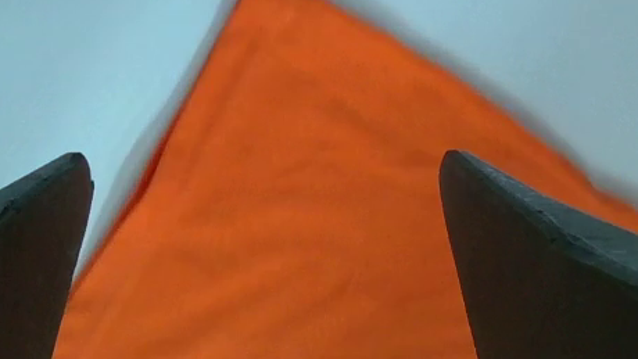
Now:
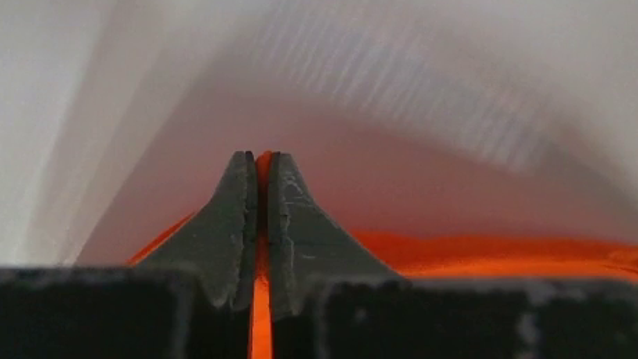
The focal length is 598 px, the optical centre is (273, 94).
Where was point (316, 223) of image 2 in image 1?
on the gripper
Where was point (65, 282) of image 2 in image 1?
on the gripper
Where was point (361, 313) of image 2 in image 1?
on the gripper
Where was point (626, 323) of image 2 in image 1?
on the gripper
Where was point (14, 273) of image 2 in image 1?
on the gripper
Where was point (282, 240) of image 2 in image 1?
on the gripper
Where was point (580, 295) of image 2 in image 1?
on the gripper
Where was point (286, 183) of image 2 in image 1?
on the gripper
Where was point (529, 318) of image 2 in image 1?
on the gripper
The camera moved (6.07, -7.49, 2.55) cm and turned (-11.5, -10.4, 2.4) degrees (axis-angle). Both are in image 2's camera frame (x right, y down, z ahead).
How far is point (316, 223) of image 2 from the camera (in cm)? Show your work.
In image 1: it moves with the camera, so can't triangulate
Depth ≈ 9.6 cm
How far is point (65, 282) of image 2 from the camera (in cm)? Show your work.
In image 1: it moves with the camera, so can't triangulate
Depth ≈ 3.5 cm
